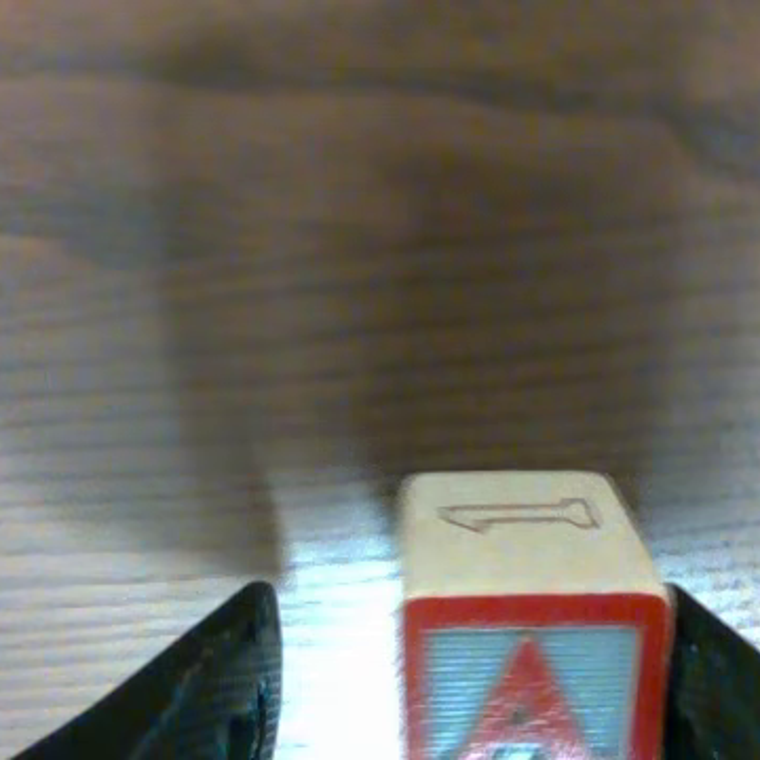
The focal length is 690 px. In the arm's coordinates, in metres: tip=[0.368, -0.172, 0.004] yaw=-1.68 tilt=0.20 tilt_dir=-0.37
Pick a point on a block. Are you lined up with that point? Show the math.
Block: pixel (537, 598)
Spot straight below the gripper: (448, 622)
Error right in the picture: about 0.008 m
Error up in the picture: about 0.016 m
Picture right, in the arm's axes = (cos(yaw), sin(yaw)) = (cos(-1.68), sin(-1.68)) = (-0.109, -0.994)
Picture up, in the arm's axes = (-sin(yaw), cos(yaw)) = (0.994, -0.109)
Move = error right * picture right + error up * picture up = 0.008 * (-0.109, -0.994) + 0.016 * (0.994, -0.109) = (0.015, -0.010) m
New position = tip + move = (0.368, -0.172) + (0.015, -0.010) = (0.383, -0.182) m
Length of the move = sqrt(0.015^2 + (-0.010)^2) = 0.018 m
Lined up (within 0.02 m)? 0.018 < 0.02, so yes
